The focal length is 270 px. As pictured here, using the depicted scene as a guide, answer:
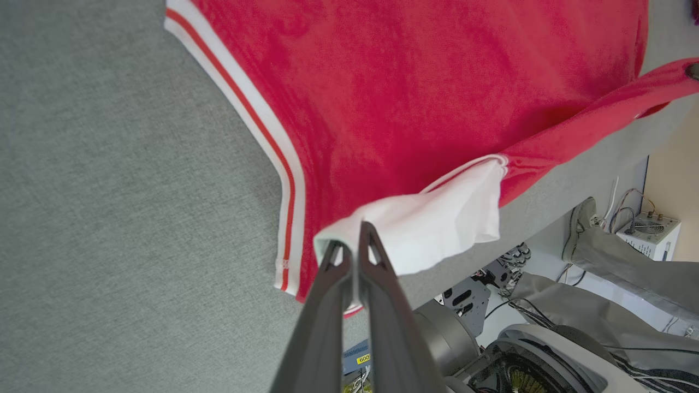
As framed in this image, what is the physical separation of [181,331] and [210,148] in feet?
0.385

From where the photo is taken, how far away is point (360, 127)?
0.533ft

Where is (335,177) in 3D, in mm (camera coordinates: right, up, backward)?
(-10, 19, -164)

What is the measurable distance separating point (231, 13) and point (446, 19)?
12.7 centimetres

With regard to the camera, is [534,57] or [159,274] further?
[534,57]

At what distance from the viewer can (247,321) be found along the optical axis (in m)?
0.180

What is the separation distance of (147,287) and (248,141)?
10.1 cm

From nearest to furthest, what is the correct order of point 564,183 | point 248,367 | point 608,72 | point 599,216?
point 248,367 → point 608,72 → point 564,183 → point 599,216

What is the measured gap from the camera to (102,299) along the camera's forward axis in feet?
0.457

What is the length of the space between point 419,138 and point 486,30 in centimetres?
8.6

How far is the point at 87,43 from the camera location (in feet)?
0.359

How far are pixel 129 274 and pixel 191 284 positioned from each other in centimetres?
3.2

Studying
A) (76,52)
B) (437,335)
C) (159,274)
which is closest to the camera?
(76,52)

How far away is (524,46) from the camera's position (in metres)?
0.193

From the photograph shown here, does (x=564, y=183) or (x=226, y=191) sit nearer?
(x=226, y=191)

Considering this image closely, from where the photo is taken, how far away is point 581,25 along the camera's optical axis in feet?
0.696

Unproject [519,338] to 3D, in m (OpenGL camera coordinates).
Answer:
(0.246, -0.192, -0.384)

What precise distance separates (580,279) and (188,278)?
4.879ft

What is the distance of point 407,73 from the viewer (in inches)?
6.52

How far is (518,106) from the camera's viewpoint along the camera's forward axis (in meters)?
0.211

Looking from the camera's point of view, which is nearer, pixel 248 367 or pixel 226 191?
pixel 226 191

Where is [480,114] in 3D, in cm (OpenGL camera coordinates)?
(9.7, 7.1, -19.9)

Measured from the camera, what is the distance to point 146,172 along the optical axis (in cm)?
13.0
